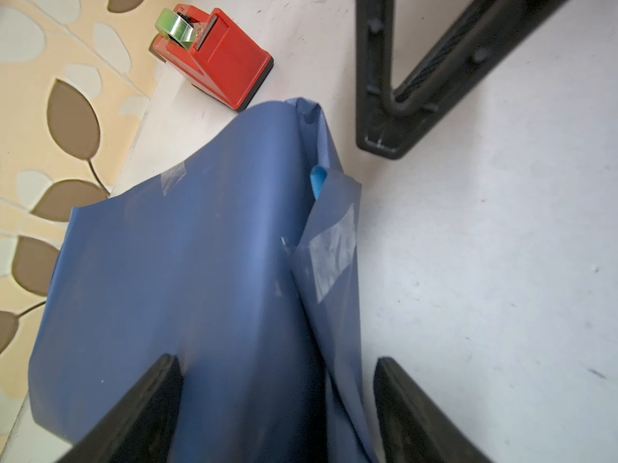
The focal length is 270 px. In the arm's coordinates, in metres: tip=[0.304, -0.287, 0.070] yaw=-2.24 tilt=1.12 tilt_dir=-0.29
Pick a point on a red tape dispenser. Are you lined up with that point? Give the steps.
Red tape dispenser: pixel (200, 41)
Going straight down, the gripper lands at: (276, 376)
Gap right in the picture: about -0.065 m
Gap up in the picture: about 0.240 m
Picture right, in the arm's axes = (cos(yaw), sin(yaw)) = (cos(-2.24), sin(-2.24)) = (-0.620, -0.784)
Picture up, in the arm's axes = (-sin(yaw), cos(yaw)) = (0.784, -0.620)
Move = gap right * picture right + gap up * picture up = -0.065 * (-0.620, -0.784) + 0.240 * (0.784, -0.620) = (0.228, -0.098) m
New position = tip + move = (0.304, -0.287) + (0.228, -0.098) = (0.532, -0.385) m
Length of the move = sqrt(0.228^2 + (-0.098)^2) = 0.248 m
Lined up (within 0.02 m)? 0.248 >= 0.02, so no
